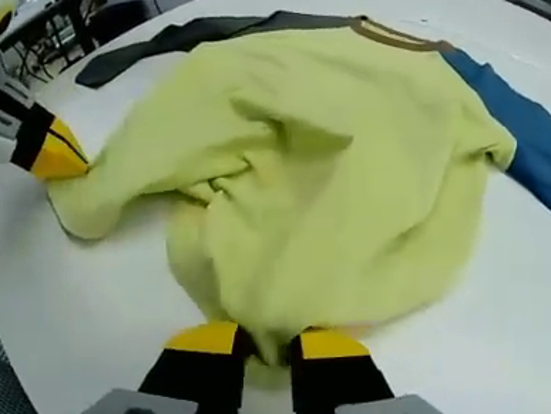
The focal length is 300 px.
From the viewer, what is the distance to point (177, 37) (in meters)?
0.34

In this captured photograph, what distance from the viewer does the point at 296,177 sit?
0.17m

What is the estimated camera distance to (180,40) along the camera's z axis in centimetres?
33.3

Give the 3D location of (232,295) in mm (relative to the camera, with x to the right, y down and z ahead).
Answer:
(-17, 37, 121)

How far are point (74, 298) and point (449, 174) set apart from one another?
237 millimetres

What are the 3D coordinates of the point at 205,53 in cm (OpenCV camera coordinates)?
(-7.5, -16.7, 29.0)

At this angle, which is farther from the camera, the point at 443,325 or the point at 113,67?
the point at 113,67

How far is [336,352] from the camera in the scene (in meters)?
0.09

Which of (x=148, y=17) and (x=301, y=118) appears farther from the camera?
(x=148, y=17)

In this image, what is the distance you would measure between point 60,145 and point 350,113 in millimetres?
213

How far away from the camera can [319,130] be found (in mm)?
181

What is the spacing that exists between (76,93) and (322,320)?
0.39 meters

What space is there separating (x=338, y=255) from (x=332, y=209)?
26mm

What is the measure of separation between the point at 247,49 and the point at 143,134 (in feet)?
0.55

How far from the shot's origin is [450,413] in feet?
0.30

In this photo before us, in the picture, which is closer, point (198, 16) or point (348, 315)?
point (348, 315)

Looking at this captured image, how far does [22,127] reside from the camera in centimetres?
14.8

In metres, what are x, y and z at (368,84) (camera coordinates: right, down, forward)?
(0.078, -0.100, 0.227)

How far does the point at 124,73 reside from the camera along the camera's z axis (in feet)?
1.05

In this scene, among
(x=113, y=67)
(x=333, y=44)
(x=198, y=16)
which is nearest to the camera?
(x=333, y=44)

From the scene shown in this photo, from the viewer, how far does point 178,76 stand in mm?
260

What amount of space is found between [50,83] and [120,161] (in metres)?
0.36

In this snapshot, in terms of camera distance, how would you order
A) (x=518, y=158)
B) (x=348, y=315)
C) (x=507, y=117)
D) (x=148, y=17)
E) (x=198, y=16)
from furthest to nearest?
(x=148, y=17), (x=198, y=16), (x=507, y=117), (x=518, y=158), (x=348, y=315)
